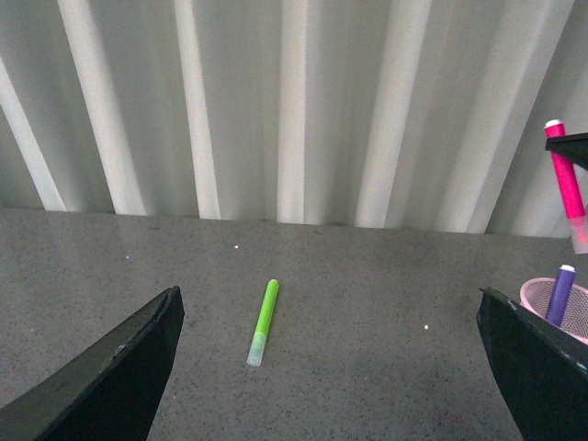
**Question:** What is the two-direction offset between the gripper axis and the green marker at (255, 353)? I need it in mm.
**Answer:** Translate 52 millimetres to the left and 268 millimetres down.

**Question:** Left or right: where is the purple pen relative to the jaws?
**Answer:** That's right.

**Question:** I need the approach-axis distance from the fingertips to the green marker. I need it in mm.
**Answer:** Looks like 215 millimetres.

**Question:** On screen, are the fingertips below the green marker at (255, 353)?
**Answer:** No.

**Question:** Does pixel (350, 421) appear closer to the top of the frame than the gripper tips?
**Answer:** No.

